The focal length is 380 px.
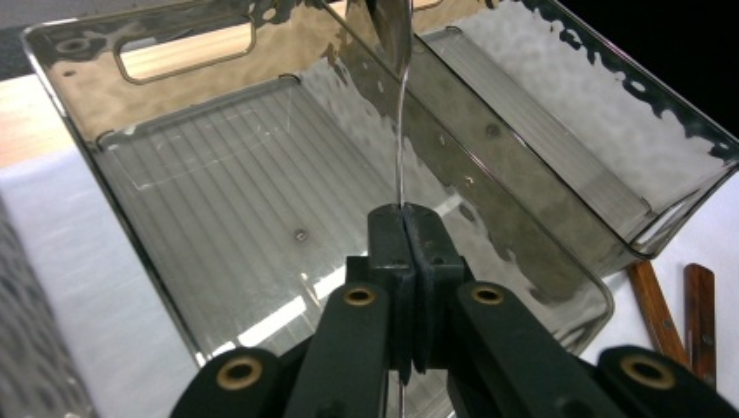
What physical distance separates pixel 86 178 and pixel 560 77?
0.364 m

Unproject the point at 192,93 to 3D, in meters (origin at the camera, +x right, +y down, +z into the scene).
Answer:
(-0.122, -0.081, 0.260)

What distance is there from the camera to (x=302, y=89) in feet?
0.970

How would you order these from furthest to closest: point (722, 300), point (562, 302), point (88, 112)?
point (722, 300) → point (88, 112) → point (562, 302)

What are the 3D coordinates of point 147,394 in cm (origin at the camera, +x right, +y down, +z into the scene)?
(-10.4, 8.7, 17.6)

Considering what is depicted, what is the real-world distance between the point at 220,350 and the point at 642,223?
0.312 m

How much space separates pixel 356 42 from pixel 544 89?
8.05 inches

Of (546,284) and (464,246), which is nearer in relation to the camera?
(546,284)

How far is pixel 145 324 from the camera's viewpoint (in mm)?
191

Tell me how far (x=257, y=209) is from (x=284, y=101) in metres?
0.097

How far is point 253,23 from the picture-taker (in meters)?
0.247

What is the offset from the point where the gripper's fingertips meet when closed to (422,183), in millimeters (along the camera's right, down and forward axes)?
(24, -24, 123)

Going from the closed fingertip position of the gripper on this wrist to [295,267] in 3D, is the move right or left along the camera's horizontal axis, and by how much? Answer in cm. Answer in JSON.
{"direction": "left", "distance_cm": 5.3}

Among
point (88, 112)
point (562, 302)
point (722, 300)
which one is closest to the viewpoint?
point (562, 302)

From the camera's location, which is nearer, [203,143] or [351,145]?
[203,143]

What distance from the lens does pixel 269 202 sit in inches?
9.45

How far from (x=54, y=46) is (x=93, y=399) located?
17.1 cm

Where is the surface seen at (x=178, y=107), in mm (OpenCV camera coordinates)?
(-132, -71, 260)

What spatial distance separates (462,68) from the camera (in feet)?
1.171

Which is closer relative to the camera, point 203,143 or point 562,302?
point 562,302

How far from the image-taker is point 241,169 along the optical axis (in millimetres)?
249

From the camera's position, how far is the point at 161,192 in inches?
8.95

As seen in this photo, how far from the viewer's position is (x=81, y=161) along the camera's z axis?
22.9 centimetres

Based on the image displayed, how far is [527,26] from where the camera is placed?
33.3cm

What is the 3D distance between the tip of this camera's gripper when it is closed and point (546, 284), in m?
0.114

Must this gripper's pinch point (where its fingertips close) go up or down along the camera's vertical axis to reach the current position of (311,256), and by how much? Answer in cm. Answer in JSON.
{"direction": "down", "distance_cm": 2.1}

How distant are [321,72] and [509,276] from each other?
0.623 feet
